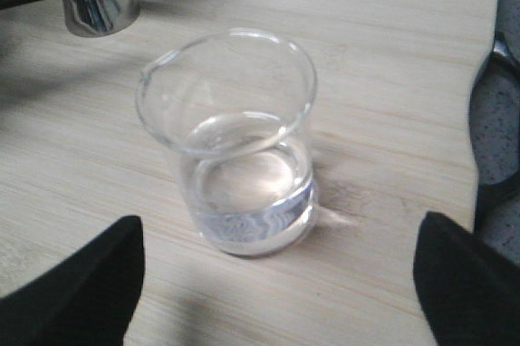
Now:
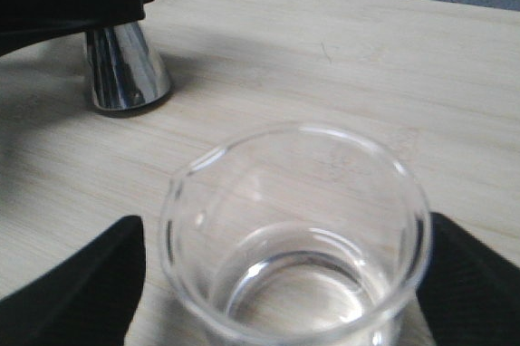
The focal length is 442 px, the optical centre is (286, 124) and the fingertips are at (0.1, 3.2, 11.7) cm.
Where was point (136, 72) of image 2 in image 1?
[106, 5]
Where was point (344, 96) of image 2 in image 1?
[287, 21]
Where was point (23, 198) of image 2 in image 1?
[18, 117]
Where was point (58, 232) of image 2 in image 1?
[53, 139]
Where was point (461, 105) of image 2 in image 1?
[383, 24]
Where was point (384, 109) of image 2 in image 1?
[320, 30]
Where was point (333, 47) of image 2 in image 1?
out of view
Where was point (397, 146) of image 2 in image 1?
[328, 59]
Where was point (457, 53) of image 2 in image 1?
out of view
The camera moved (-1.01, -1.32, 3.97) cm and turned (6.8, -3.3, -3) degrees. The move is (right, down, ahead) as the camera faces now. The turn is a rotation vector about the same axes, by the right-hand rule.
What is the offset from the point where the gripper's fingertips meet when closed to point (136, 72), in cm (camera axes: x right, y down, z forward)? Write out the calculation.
Match in image 1: (106, 5)
Lens distortion: small, but the point shifts too little to triangulate reliably
Depth by eye ≈ 20.3 cm
Right of the camera = (x - centre x) * depth / focal length = (136 - 286) * 20.3 / 442 = -6.9 cm
Down from the camera = (y - centre y) * depth / focal length = (72 - 124) * 20.3 / 442 = -2.4 cm
Offset = (right, down, depth) - fingertips = (-6.9, -2.4, 20.3) - (0.1, 3.2, 11.7) = (-7.0, -5.6, 8.6) cm
Would closing now pinch that exact spot? no
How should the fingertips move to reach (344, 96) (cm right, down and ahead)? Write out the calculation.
Match in image 1: (287, 21)
Lens distortion: small
Without the rotation = (287, 21) rotated by (-6.8, 3.3, 3) degrees = (316, 76)
Disparity in x = 316 - 344 = -28 px
Pixels from centre = 316 - 286 = 30 px
Depth = (focal length * move right - pixels from centre * move ahead) / disparity = (442 * (-1.01) - 30 * 3.97) / (-28) = (-446.42 - 119.1) / (-28) = -565.52 / (-28) = 20.2 cm
Right of the camera = (x - centre x) * depth / focal length = (344 - 286) * 20.2 / 442 = 2.7 cm
Down from the camera = (y - centre y) * depth / focal length = (96 - 124) * 20.2 / 442 = -1.3 cm
Offset = (right, down, depth) - fingertips = (2.7, -1.3, 20.2) - (0.1, 3.2, 11.7) = (2.6, -4.5, 8.5) cm
Would closing now pinch that exact spot? no
